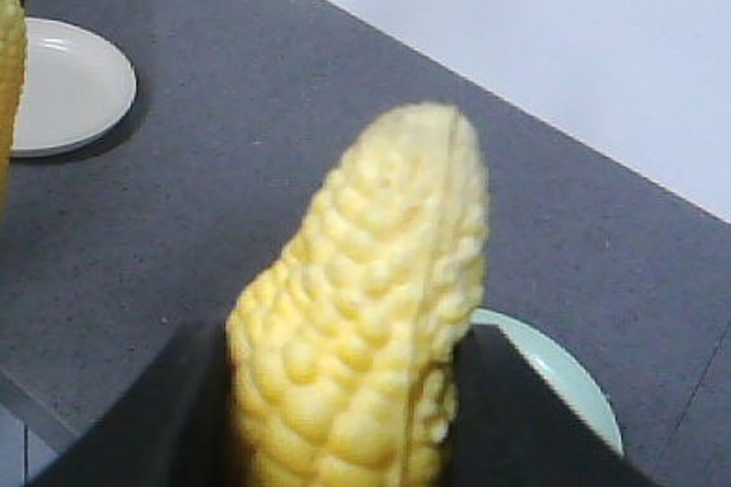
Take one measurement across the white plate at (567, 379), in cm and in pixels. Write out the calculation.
True span ≈ 12.5 cm
Opposite edges: (492, 310), (618, 426)
Apparent span = √((618 - 492)² + (426 - 310)²) = 171 px
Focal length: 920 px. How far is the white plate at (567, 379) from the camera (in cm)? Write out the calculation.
Depth = focal length · true span / apparent span = 920 · 12.5 / 171 = 67.3 cm
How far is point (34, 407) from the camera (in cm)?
64.2
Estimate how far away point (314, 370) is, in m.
0.104
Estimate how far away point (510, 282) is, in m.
0.796
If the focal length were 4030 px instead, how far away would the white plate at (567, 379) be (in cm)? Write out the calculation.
Depth = focal length · true span / apparent span = 4030 · 12.5 / 171 = 294.6 cm
